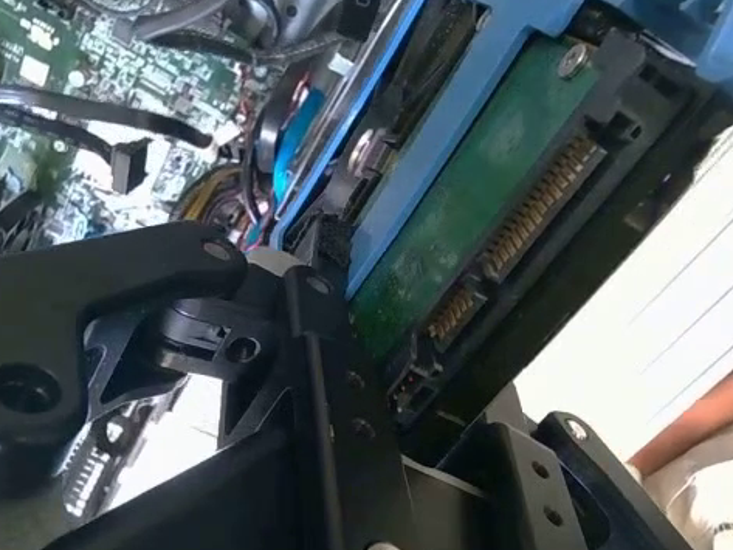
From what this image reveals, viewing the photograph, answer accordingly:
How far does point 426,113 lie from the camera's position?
13.6cm

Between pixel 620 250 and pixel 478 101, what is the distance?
0.133 ft

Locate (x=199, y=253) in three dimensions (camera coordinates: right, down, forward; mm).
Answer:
(-28, -4, 101)

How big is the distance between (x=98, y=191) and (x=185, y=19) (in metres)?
0.239

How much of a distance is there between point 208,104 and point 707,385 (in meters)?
0.410

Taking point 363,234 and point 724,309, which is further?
point 724,309

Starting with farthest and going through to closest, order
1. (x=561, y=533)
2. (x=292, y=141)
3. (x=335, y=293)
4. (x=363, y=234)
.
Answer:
(x=292, y=141), (x=363, y=234), (x=335, y=293), (x=561, y=533)

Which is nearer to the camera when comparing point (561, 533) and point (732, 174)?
point (561, 533)

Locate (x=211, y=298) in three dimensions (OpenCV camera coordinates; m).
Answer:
(-0.025, 0.004, 0.099)

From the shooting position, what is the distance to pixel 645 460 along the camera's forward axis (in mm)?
681

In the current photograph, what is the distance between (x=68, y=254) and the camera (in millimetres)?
85

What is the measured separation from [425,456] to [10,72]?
33.8 centimetres

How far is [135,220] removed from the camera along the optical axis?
0.376 metres

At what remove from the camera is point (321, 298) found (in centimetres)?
11.0

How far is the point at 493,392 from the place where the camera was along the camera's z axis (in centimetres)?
10.6

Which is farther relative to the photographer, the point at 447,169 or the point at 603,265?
the point at 447,169

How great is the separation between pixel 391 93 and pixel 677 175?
0.094 m

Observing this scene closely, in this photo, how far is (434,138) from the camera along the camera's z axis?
0.124m

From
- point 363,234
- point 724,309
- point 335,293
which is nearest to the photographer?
point 335,293

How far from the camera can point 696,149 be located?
3.33 inches

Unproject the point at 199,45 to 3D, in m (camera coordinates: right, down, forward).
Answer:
(-0.052, -0.072, 0.192)

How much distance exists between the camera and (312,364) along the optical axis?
8.8 centimetres

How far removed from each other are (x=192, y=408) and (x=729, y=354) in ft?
1.286
